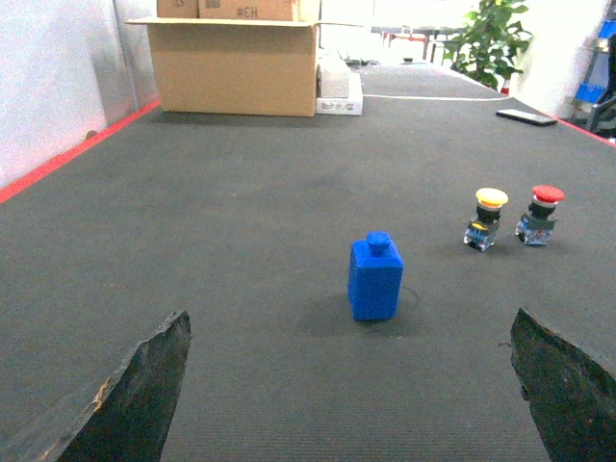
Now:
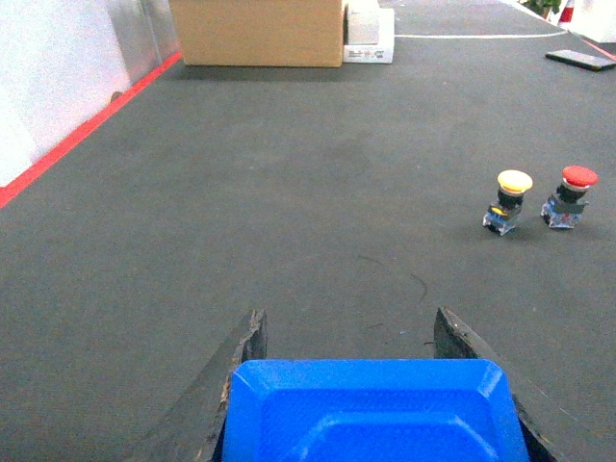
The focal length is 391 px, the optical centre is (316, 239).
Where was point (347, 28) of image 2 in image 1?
[320, 84]
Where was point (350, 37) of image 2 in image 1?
[323, 91]
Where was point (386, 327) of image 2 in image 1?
[383, 333]
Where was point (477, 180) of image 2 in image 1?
[453, 206]
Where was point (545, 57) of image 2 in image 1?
[495, 114]
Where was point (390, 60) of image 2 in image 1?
[359, 112]
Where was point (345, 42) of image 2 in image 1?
[317, 96]
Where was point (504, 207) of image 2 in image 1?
[484, 222]
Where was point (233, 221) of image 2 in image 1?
[217, 241]
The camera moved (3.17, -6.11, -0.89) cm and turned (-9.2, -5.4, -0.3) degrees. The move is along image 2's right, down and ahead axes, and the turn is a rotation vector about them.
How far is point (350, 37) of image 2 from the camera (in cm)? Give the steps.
Match in image 1: (323, 91)
Lens distortion: small
With the camera's turn undone = (323, 91) rotated by (9.2, 5.4, 0.3) degrees = (363, 13)
Parallax in y = 13 - 37 = -24 px
Pixels from centre = 13 - 239 = -226 px
Depth = (focal length * move down - pixels from centre * move ahead) / parallax = (391 * (-6.11) - (-226) * (-0.89)) / (-24) = (-2389.01 - 201.14) / (-24) = -2590.15 / (-24) = 107.9 cm
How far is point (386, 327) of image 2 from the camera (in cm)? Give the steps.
Match in image 1: (383, 333)
Lens distortion: small
With the camera's turn undone = (383, 333) rotated by (9.2, 5.4, 0.3) degrees = (419, 270)
Parallax in y = 270 - 327 = -57 px
Pixels from centre = 270 - 239 = 31 px
Depth = (focal length * move down - pixels from centre * move ahead) / parallax = (391 * (-6.11) - 31 * (-0.89)) / (-57) = (-2389.01 - (-27.59)) / (-57) = -2361.42 / (-57) = 41.4 cm
